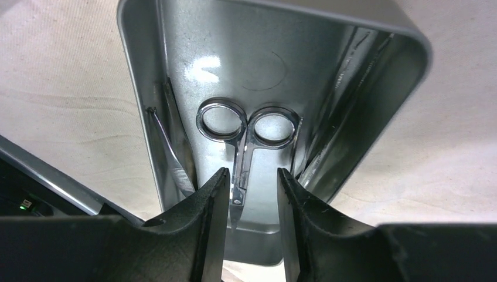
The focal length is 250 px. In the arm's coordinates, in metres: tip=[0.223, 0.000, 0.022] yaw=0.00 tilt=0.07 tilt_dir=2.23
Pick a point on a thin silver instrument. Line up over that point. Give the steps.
Thin silver instrument: at (242, 138)
Going straight down, the gripper lands at: (253, 164)
Offset right in the image ≈ -0.006 m
Offset up in the image ≈ 0.024 m
Image right, in the arm's axes = (cos(yaw), sin(yaw)) = (cos(0.00), sin(0.00)) = (1.000, 0.000)
Image up, in the arm's axes = (-sin(yaw), cos(yaw)) = (0.000, 1.000)
Move = offset right × image right + offset up × image up = -0.006 × (1.000, 0.000) + 0.024 × (0.000, 1.000) = (-0.006, 0.024) m
Target = tip + move = (0.223, 0.000) + (-0.006, 0.024) = (0.217, 0.024) m
Distance to move = √((-0.006)² + 0.024²) = 0.025 m
Lined up before the move (within 0.02 m)? 0.025 ≥ 0.02, so no
